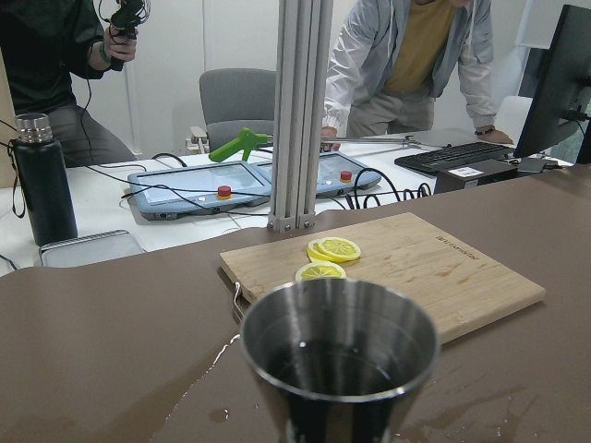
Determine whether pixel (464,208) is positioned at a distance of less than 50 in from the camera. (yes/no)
yes
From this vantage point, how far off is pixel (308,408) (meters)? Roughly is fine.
~0.19 m
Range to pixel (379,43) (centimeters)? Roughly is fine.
~155 cm
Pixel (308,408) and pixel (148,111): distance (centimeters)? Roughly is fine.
~242 cm
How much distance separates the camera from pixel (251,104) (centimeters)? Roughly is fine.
~217 cm
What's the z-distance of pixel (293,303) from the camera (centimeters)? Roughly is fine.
~24 cm
